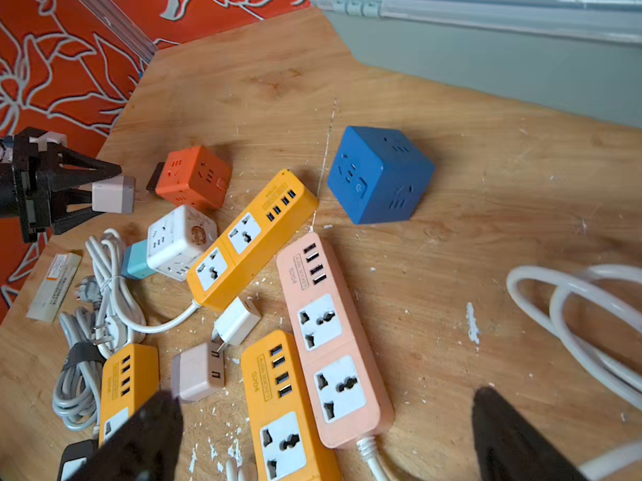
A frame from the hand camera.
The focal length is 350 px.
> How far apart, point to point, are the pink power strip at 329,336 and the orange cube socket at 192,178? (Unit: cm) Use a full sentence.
The distance from the pink power strip at 329,336 to the orange cube socket at 192,178 is 25.3 cm.
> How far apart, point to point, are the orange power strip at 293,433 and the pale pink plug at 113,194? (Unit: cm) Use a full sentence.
The distance from the orange power strip at 293,433 to the pale pink plug at 113,194 is 34.9 cm.
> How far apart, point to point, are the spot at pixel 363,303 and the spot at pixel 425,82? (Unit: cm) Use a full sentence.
The distance from the spot at pixel 363,303 to the spot at pixel 425,82 is 23.3 cm.
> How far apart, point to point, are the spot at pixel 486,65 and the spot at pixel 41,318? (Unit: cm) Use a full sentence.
The distance from the spot at pixel 486,65 to the spot at pixel 41,318 is 65.2 cm.
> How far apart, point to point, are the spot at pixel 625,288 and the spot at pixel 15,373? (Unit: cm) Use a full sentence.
The distance from the spot at pixel 625,288 to the spot at pixel 15,373 is 72.3 cm.
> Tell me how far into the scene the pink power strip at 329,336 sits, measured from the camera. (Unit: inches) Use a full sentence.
The pink power strip at 329,336 appears at a camera distance of 11.3 in.
